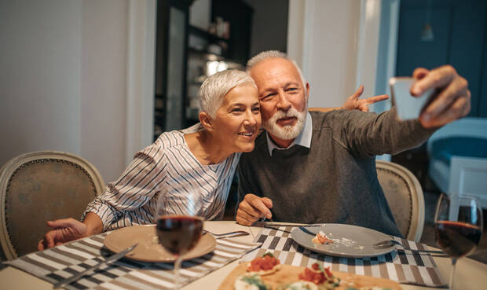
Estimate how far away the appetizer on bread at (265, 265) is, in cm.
82.5
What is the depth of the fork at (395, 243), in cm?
101.5
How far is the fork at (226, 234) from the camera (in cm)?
111.8
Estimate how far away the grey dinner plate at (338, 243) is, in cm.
104.9
